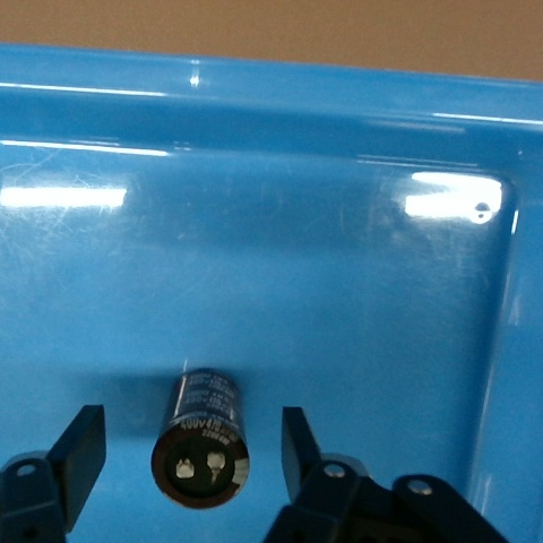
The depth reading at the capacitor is 0.133 m.
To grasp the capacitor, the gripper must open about 0.026 m.
